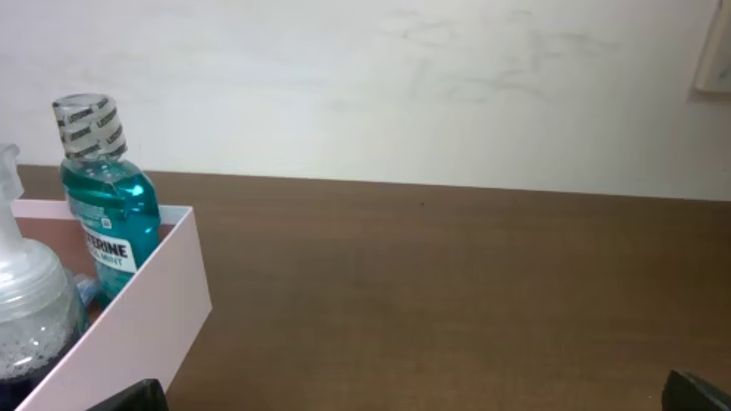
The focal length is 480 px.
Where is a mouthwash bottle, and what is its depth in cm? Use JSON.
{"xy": [110, 190], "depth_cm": 29.3}
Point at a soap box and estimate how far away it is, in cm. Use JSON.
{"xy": [132, 347], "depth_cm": 27.0}
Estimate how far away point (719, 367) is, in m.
0.352
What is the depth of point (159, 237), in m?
0.346
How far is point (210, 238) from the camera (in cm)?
48.4
